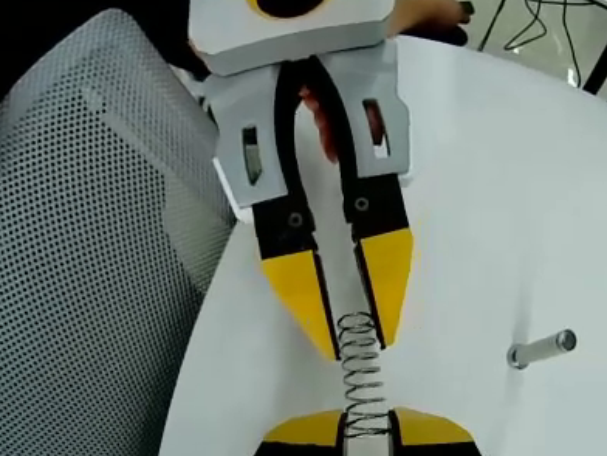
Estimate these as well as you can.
From the lens, the surface at (553, 411) is about 0.14 metres away.
Compared with the surface at (400, 404), the surface at (169, 127) is farther from the lens by 0.05 metres.
As for the surface at (459, 58) and the surface at (342, 312), the farther away is the surface at (459, 58).
Between the surface at (460, 310) and the surface at (335, 250), the one lying at greater depth is the surface at (335, 250).
